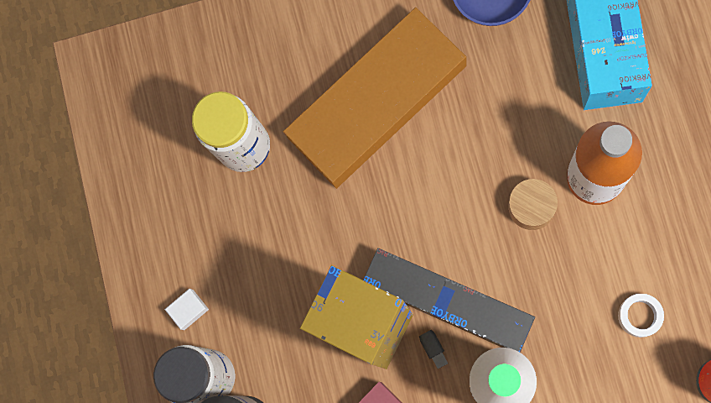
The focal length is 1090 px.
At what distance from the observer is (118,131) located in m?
1.324

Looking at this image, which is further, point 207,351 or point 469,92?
point 469,92

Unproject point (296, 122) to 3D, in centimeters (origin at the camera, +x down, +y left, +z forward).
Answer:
(-9.1, 6.8, 126.2)

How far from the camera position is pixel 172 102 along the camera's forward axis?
1.324 metres

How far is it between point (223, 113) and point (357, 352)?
305 mm

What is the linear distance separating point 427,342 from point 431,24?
36.6cm

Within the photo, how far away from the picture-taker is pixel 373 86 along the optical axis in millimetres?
1260

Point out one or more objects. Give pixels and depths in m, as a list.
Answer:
- box [376,97]: 1.258 m
- bottle [502,377]: 1.020 m
- jar [230,131]: 1.167 m

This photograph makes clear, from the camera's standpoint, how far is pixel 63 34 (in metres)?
2.102

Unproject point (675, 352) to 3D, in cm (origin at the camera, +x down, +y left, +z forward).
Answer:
(16.7, -35.6, 121.2)

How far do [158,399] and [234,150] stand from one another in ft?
1.012

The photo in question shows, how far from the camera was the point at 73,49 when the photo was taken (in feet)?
4.426

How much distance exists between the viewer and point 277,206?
4.224 ft

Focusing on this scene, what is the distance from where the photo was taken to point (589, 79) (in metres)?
1.204

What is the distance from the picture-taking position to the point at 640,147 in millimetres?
1122

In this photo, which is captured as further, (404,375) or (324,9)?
(324,9)

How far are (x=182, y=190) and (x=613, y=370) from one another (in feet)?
1.777
